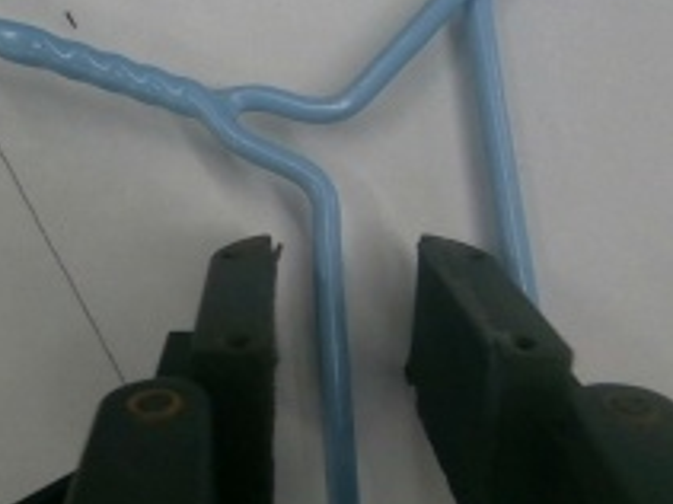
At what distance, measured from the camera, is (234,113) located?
0.114m

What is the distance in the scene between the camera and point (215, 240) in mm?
113

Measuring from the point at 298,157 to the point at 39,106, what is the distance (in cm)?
4.5

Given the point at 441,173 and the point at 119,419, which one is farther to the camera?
the point at 441,173

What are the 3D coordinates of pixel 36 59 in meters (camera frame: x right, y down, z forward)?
(-0.050, -0.032, 0.112)

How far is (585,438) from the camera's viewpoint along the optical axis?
2.60 inches

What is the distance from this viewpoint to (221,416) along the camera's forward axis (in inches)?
2.83

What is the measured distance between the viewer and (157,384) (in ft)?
0.227

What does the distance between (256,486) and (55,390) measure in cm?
5.0

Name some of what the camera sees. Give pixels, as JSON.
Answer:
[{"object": "blue wire hanger", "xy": [330, 358]}]

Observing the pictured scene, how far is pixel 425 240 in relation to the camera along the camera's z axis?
3.86 inches

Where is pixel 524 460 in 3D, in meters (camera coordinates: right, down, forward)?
(0.019, 0.022, 0.073)

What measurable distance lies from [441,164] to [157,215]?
0.157 feet

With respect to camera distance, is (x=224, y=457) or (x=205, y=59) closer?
(x=224, y=457)

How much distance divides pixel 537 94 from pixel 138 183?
0.069m

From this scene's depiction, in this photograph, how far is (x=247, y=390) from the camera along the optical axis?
0.234 feet

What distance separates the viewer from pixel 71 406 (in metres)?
0.109
